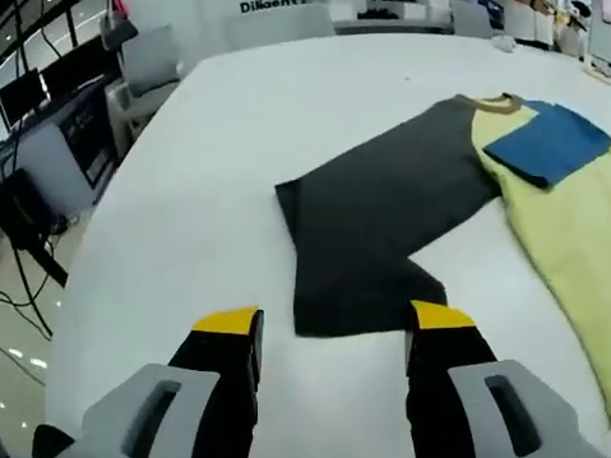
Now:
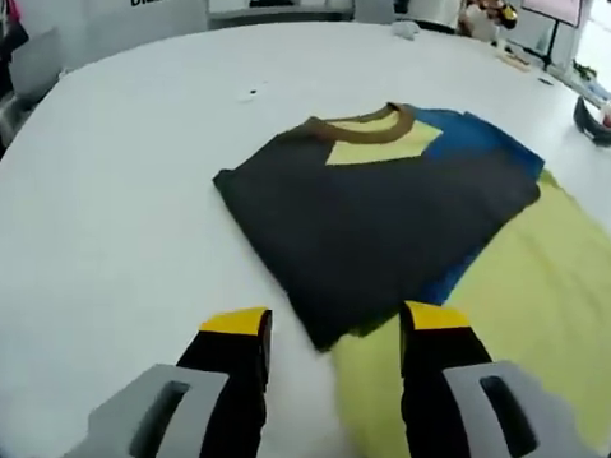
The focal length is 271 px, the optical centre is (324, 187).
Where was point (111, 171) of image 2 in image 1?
[315, 111]
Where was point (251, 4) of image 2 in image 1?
[359, 16]
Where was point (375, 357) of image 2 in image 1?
[519, 203]
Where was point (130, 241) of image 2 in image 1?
[354, 143]
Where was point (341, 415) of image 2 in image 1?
[507, 228]
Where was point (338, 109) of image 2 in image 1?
[470, 94]
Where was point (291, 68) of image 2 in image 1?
[427, 67]
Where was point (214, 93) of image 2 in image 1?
[377, 77]
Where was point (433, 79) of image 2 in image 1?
[531, 83]
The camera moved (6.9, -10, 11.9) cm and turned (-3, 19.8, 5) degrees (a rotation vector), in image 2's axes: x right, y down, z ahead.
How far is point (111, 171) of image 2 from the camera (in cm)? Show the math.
In image 1: (315, 111)
Lens distortion: too large to triangulate
Depth by eye ≈ 20.7 cm
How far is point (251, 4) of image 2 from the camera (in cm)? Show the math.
In image 1: (359, 16)
Lens distortion: too large to triangulate
Depth by eye ≈ 168.3 cm
